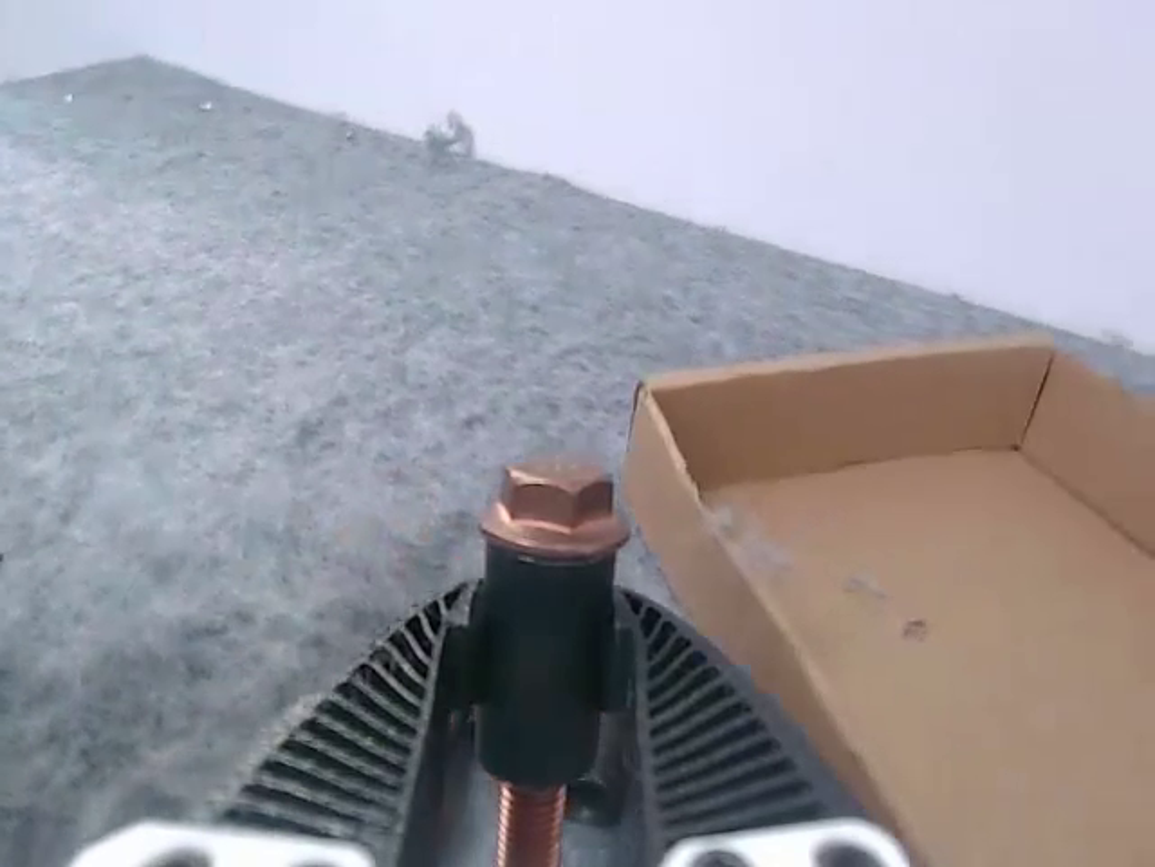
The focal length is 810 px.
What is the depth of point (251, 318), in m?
0.33
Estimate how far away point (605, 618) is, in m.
0.11
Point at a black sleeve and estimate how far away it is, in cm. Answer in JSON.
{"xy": [544, 674], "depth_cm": 10.7}
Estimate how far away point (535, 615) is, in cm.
10.5
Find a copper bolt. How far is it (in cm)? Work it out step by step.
Position in the image: (554, 512)
Opposite edges: (489, 510), (614, 510)
Apparent size = 614 - 489 = 125 px
Physical size ~ 1.7 cm
Distance = focal length * physical size / apparent size = 810 * 1.7 / 125 = 11.0 cm
